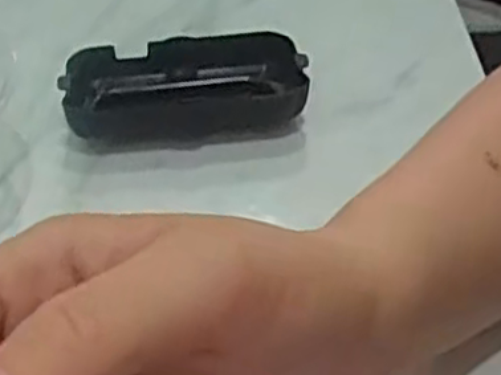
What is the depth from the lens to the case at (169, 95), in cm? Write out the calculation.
Edge pixels: (61, 100), (309, 80)
Actual size across the view ≈ 12.0 cm
Size in the image = sqrt((309 - 61)^2 + (100 - 80)^2) = 249 px
Focal length ≈ 850 px
Depth = focal length * actual size / size in the image = 850 * 12.0 / 249 = 41.0 cm
